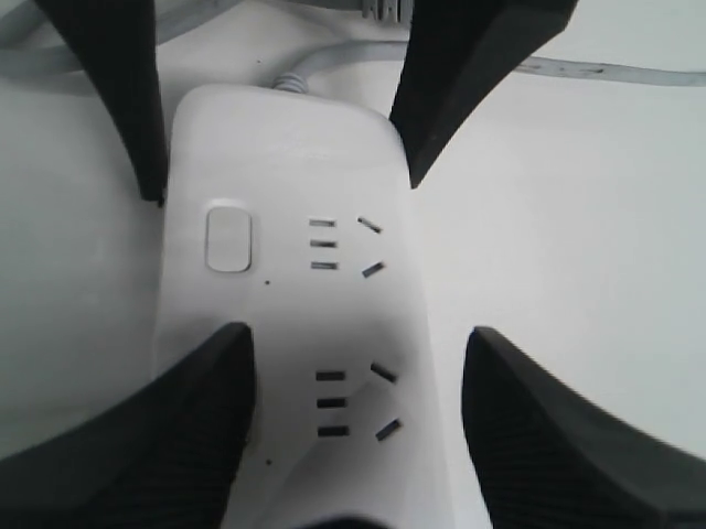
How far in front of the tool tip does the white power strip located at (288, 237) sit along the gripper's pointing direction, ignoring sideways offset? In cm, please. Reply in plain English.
Something like 2.3 cm.
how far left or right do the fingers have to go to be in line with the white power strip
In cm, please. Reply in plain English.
I'd say 1.7 cm to the left.
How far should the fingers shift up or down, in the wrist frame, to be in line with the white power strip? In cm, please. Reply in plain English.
2.8 cm up relative to the gripper axis.
